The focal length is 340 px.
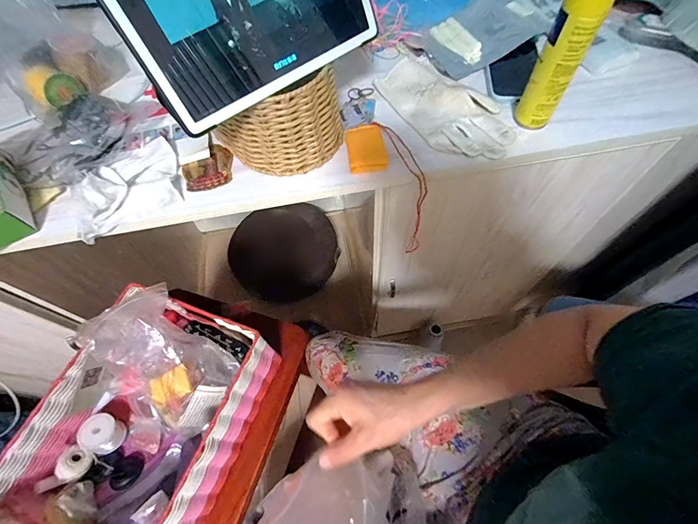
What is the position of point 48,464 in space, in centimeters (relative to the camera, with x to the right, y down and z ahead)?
(-46.7, 31.5, 52.3)

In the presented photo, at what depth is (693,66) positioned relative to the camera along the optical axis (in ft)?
1.637

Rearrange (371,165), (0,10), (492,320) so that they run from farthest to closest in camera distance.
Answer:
(492,320) > (0,10) > (371,165)

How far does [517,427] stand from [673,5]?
2.231ft

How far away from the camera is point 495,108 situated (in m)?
0.469

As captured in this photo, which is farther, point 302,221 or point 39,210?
point 302,221

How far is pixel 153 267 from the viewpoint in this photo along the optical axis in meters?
0.957

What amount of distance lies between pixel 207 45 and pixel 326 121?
149mm

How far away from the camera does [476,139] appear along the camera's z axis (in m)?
0.442

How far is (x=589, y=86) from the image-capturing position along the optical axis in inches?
19.20

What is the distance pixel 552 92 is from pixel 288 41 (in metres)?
0.313

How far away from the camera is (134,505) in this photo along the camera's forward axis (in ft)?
1.651

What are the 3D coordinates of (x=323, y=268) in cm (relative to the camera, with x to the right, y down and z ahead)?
(-9.0, 2.3, 118.8)

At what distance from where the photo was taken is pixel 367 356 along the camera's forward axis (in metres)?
0.561

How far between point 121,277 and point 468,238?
2.632ft

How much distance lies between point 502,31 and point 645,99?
22.9 cm

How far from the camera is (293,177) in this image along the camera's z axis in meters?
0.433

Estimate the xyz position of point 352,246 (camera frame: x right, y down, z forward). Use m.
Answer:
(0.015, -0.064, 1.376)

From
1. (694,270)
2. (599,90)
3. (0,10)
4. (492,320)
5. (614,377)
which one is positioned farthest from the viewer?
(492,320)

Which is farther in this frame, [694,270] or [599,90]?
[694,270]

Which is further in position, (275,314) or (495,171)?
(275,314)

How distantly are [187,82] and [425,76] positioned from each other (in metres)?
0.345

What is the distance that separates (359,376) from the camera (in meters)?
0.547
